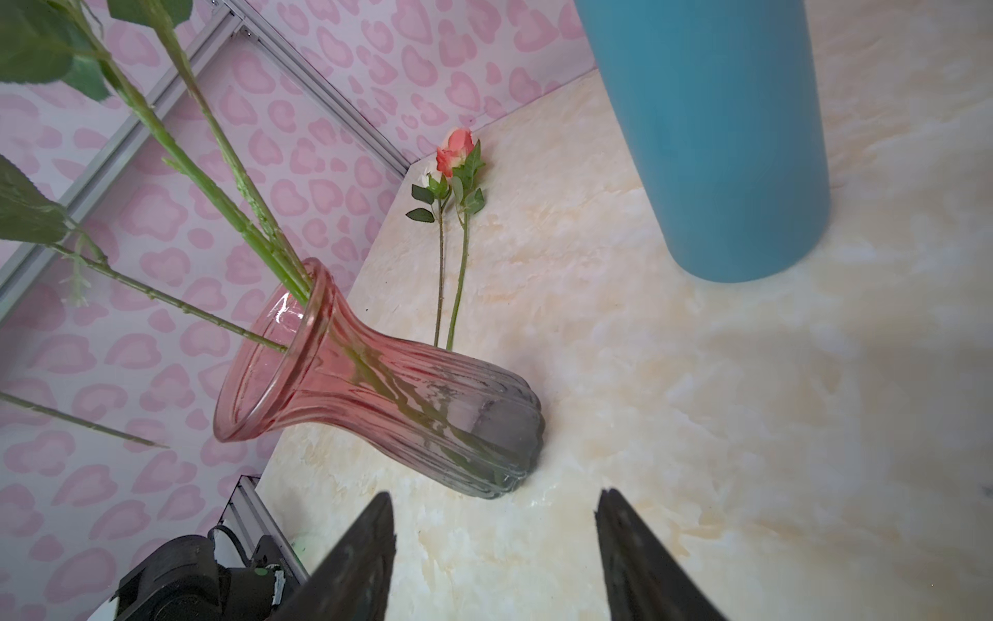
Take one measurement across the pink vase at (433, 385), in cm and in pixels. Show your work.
Actual size: about 22.0 cm
Edge pixels: (242, 344), (540, 409)
Size in pixels = sqrt((540 - 242)^2 + (409 - 344)^2) = 305 px
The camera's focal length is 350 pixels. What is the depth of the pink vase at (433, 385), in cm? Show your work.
Distance from the camera = focal length * actual size / size in pixels = 350 * 22.0 / 305 = 25.2 cm
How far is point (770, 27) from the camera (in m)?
0.14
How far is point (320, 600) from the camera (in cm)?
6.1
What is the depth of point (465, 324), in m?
0.44
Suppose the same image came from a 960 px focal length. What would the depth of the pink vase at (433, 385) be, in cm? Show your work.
Distance from the camera = focal length * actual size / size in pixels = 960 * 22.0 / 305 = 69.2 cm
